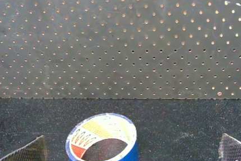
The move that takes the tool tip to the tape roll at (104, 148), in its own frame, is 4.8 centimeters to the left, 15.4 centimeters down and 12.9 centimeters forward.
